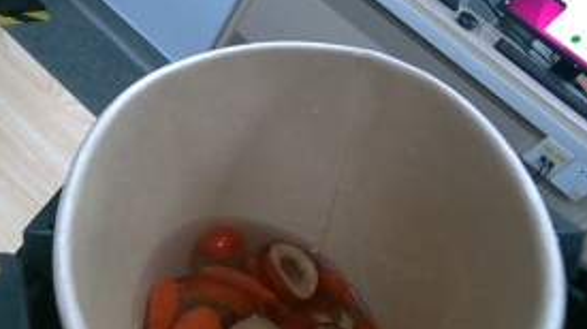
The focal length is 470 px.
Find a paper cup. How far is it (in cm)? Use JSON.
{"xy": [312, 212], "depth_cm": 12.7}
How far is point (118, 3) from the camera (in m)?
1.720
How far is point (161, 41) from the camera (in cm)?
168.8
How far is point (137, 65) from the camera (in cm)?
171.5
